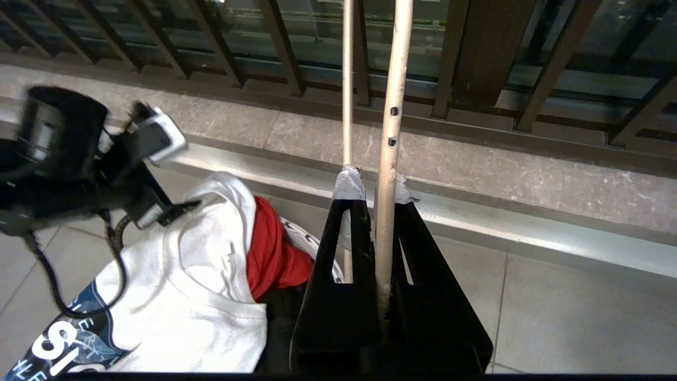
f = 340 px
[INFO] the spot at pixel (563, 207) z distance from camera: 524 mm
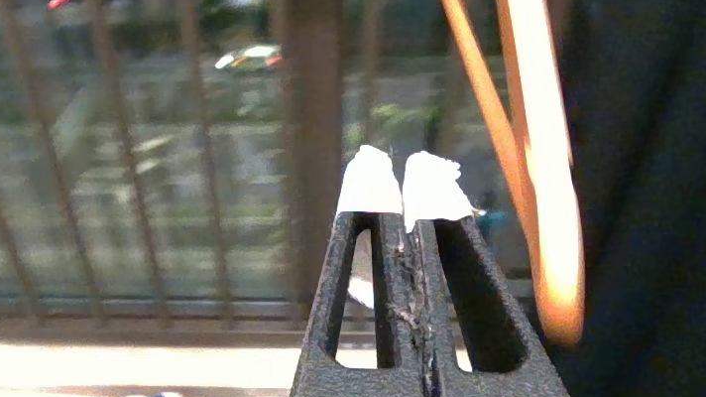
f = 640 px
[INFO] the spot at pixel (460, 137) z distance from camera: 1027 mm
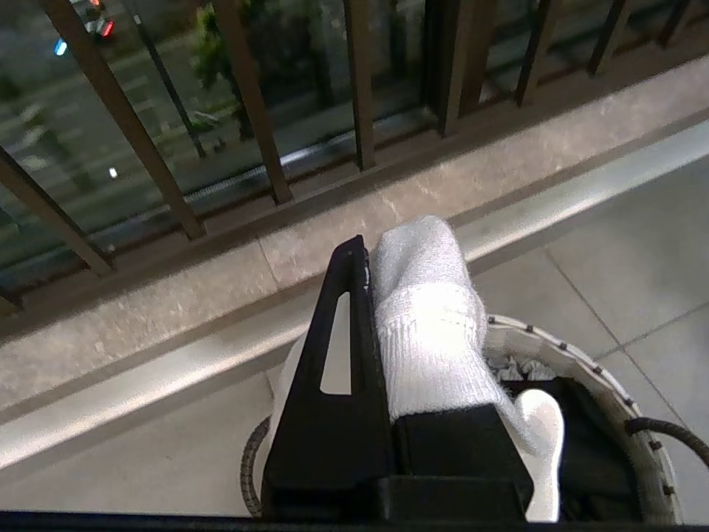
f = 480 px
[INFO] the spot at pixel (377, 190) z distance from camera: 720 mm
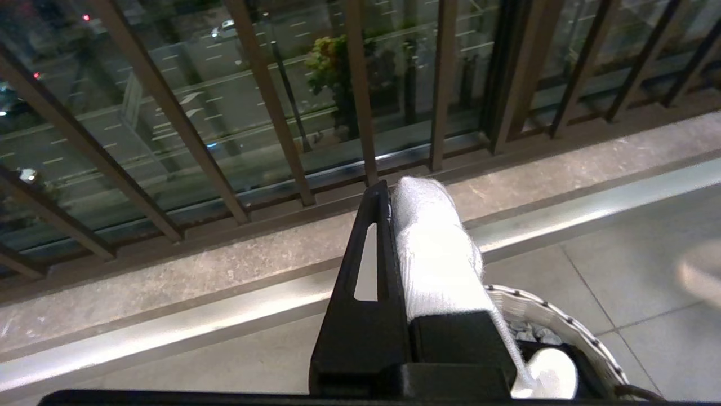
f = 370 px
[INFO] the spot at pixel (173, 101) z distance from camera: 474 mm
